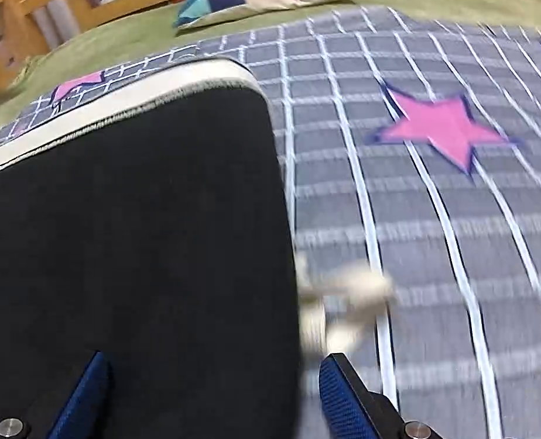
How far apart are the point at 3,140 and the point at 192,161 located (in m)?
0.431

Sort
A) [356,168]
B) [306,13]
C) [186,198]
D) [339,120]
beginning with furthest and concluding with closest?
[306,13] > [339,120] > [356,168] > [186,198]

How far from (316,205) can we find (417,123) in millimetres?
120

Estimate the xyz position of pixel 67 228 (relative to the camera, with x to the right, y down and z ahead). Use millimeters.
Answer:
(-99, 3, 158)

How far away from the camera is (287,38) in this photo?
1.458 ft

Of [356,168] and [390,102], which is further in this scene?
[390,102]

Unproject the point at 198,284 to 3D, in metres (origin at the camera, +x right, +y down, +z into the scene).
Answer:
(-0.024, 0.022, 0.121)

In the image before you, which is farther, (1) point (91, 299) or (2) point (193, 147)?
(2) point (193, 147)

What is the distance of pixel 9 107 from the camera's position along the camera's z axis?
2.025ft

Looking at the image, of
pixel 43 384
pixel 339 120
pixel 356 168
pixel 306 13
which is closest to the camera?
pixel 43 384

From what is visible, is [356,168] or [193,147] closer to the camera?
[193,147]

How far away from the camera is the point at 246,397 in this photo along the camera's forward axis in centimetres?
9.5

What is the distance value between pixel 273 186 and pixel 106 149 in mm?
105

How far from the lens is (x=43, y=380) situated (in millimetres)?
110

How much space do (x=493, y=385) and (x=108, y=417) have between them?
0.469 feet

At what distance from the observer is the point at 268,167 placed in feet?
0.505

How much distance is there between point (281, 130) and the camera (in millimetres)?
270

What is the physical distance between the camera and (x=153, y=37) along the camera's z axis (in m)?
0.688

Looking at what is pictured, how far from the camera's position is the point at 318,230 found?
19.0 cm

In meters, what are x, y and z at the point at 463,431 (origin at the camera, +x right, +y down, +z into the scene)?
(0.075, 0.073, 0.102)

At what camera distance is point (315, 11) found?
58.9 cm

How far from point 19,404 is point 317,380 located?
0.119m

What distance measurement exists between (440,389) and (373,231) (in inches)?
3.50
